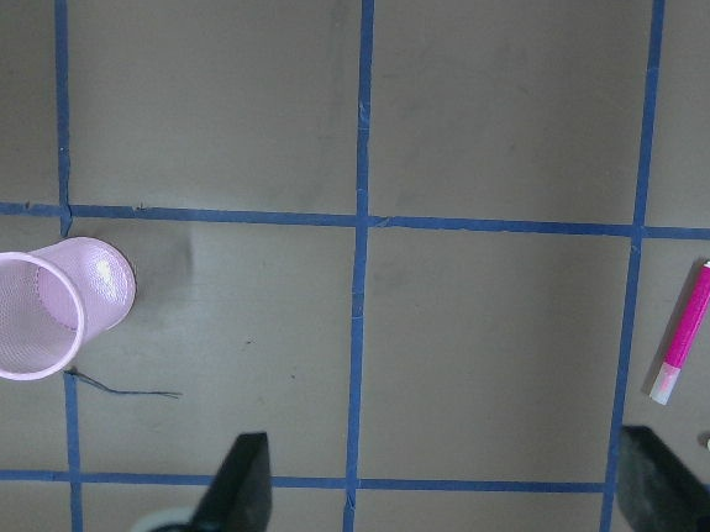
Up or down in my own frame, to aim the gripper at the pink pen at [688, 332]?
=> down
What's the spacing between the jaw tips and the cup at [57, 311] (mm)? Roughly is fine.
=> 435
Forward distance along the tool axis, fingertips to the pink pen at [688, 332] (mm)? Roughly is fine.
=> 336
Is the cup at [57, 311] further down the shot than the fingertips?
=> no
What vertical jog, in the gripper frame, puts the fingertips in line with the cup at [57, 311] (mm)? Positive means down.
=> 34
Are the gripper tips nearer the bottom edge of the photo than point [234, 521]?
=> no
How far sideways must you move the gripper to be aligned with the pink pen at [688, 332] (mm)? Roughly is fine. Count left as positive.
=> -242
